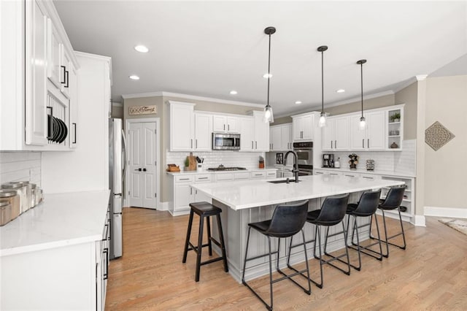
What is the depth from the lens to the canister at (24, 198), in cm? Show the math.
Edge pixels: (20, 181), (20, 213)
Physical size across the view ≈ 24.0 cm
Size in pixels = 213 - 181 = 32 px
Focal length ≈ 230 px
Distance from the camera = focal length × physical size / size in pixels = 230 × 24.0 / 32 = 172.5 cm
